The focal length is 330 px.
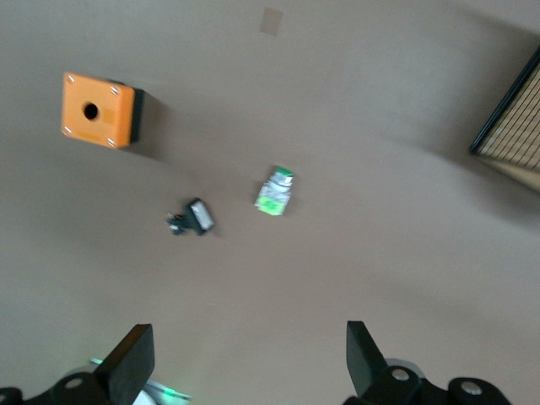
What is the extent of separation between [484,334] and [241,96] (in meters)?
0.527

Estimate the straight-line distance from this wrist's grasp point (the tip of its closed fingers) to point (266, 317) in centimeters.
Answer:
40.2

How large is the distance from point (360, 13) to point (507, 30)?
0.177 metres

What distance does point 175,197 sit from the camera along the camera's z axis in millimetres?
495

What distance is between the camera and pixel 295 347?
0.560 meters

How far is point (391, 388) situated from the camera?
0.097m

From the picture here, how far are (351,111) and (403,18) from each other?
0.125 meters

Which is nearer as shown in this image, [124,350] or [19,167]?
[124,350]

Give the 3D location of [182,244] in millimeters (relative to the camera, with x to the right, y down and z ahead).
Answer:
(-143, 60, 518)

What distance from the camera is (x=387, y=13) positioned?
1.303 feet

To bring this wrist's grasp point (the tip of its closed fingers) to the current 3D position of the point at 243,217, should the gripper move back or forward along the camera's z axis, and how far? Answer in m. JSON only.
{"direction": "forward", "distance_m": 0.331}

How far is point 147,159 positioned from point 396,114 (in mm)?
357

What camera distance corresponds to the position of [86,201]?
0.510m

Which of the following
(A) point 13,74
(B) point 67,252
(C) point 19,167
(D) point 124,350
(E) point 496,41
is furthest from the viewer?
(B) point 67,252

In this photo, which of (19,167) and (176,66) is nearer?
(176,66)

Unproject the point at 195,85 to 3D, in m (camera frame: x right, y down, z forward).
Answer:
(-0.105, -0.164, 0.443)

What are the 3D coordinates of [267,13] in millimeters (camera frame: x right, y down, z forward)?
(-7, -242, 409)

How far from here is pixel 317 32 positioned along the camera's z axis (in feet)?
1.346

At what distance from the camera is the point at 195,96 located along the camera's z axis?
44.7 centimetres

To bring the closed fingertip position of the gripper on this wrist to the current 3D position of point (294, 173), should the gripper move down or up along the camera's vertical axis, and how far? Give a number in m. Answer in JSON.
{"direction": "up", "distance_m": 0.109}

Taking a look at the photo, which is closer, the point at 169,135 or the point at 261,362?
the point at 169,135

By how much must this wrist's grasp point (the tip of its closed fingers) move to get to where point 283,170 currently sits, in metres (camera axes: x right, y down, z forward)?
(0.026, -0.111, 0.291)

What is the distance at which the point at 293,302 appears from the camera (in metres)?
0.533

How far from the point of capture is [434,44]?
0.403 metres

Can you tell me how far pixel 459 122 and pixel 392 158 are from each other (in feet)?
0.311

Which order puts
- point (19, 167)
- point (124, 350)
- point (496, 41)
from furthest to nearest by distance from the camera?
point (19, 167) > point (496, 41) > point (124, 350)

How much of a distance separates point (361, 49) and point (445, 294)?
0.383 metres
